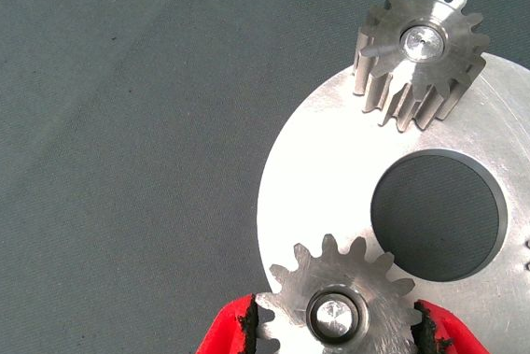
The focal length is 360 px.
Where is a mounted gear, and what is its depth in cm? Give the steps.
Pixel: (418, 53)
Edges: (355, 62), (484, 62)
Apparent size = 484 - 355 = 129 px
Physical size ≈ 3.9 cm
Distance = focal length · physical size / apparent size = 360 · 3.9 / 129 = 10.9 cm
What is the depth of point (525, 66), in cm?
14.6
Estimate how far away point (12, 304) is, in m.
0.142
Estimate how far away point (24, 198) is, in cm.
14.7
